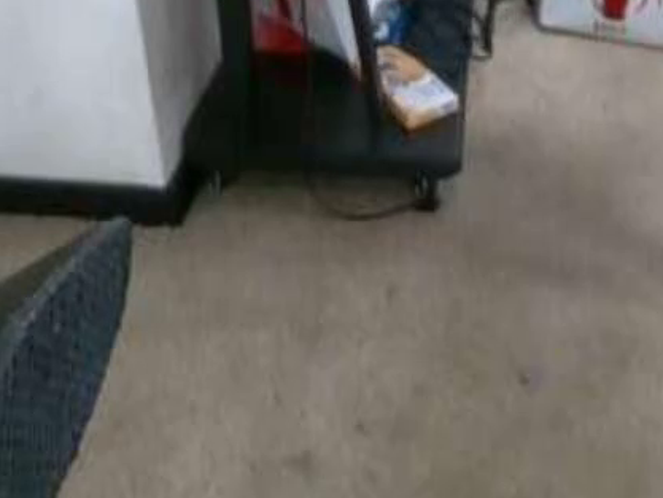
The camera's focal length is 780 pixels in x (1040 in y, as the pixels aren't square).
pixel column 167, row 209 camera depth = 1143 millimetres
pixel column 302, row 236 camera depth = 1116 millimetres
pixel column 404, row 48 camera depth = 1296 millimetres
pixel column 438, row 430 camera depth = 865 millimetres
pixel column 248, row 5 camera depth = 1123 millimetres
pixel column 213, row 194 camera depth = 1204 millimetres
